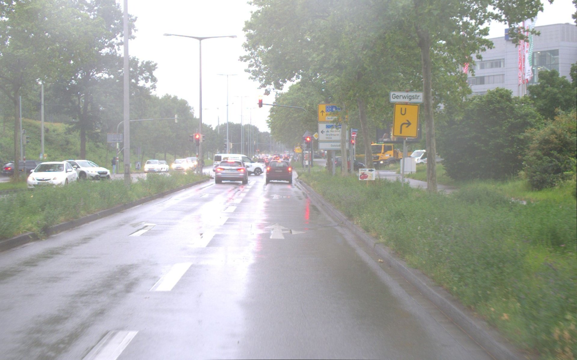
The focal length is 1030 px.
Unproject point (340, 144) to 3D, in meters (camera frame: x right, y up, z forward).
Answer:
(3.42, 2.04, 65.97)

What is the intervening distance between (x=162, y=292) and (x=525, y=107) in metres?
45.4

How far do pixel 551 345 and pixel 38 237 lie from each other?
12.9 metres

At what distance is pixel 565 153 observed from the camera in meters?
42.3

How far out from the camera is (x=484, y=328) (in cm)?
890

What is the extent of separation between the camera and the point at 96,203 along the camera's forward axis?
25261 mm

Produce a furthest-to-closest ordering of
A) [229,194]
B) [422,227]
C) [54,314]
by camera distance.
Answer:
1. [229,194]
2. [422,227]
3. [54,314]

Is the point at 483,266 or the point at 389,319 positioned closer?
the point at 483,266

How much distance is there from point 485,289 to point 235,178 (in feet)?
169

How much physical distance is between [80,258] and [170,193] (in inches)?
956

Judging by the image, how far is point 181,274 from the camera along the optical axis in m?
13.6

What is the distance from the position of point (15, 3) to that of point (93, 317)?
4927 cm

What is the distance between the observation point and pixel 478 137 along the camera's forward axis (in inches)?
2215

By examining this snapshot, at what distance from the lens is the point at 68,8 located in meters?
53.7

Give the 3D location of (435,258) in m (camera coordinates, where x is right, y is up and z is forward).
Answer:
(1.68, -0.93, 11.67)

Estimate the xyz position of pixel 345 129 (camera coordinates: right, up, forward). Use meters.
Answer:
(3.76, 3.01, 65.87)

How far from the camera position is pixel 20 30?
53.4m

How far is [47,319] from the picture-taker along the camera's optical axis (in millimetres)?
9731

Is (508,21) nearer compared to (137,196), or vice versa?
(508,21)

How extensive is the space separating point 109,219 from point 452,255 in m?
14.6

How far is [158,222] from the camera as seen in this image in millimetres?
23820

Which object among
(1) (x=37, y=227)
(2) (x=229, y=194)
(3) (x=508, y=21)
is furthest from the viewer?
(2) (x=229, y=194)

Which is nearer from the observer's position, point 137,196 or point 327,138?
point 137,196
